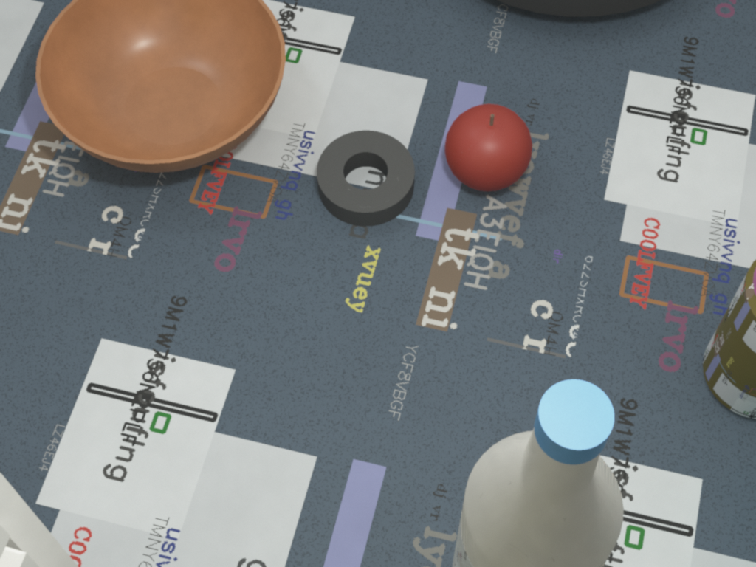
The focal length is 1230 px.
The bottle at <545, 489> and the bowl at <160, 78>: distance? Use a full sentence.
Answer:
The direct distance between the bottle at <545, 489> and the bowl at <160, 78> works out to 53.4 cm.
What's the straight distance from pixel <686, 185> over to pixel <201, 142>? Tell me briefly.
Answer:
From pixel <686, 185> to pixel <201, 142> it is 35.7 cm.
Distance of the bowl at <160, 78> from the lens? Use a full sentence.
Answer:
Along the camera's viewing axis, the bowl at <160, 78> is 93.6 cm out.
